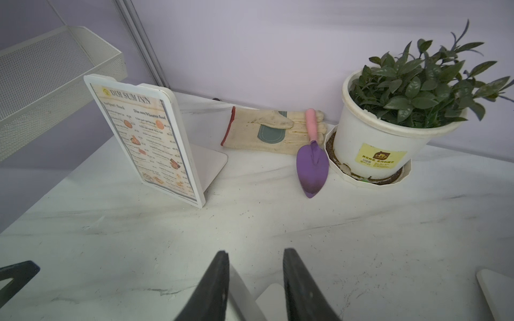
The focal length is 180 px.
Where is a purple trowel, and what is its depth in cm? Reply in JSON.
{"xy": [311, 164], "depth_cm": 35.8}
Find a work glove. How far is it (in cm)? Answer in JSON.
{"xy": [267, 130], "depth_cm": 45.8}
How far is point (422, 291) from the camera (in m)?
0.252
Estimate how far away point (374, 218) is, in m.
0.316
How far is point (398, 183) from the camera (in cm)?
32.9
